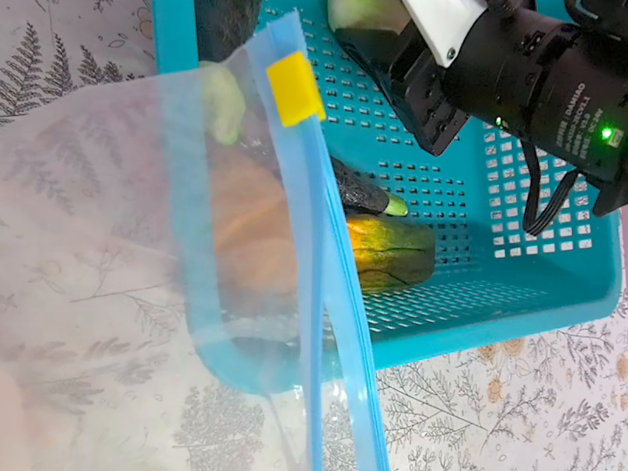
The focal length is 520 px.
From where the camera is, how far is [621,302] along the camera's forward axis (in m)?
0.642

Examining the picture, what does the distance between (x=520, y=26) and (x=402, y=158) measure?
158 millimetres

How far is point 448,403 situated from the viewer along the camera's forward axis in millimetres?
425

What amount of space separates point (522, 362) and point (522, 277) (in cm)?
10.8

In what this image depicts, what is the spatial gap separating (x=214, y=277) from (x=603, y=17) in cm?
19.1

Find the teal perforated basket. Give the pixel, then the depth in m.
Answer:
[563,288], 0.402 m

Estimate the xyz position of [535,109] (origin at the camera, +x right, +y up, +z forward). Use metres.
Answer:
(0.111, 0.058, 0.266)

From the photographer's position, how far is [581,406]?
1.809 ft

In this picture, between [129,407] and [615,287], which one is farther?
[615,287]

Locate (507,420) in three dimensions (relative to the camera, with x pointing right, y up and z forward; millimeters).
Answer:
(180, -162, 471)

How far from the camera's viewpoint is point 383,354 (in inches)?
9.69

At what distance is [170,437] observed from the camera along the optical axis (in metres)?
0.272

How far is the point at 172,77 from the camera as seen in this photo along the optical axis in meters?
0.203

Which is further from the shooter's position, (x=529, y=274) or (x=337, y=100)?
(x=529, y=274)

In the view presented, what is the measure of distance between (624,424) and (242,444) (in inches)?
20.71

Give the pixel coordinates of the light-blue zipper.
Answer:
(347,352)

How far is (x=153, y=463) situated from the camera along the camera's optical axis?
0.875 ft

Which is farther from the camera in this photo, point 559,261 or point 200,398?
point 559,261

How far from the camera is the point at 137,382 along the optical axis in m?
0.260

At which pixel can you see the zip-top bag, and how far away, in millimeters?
(80,273), 243 millimeters
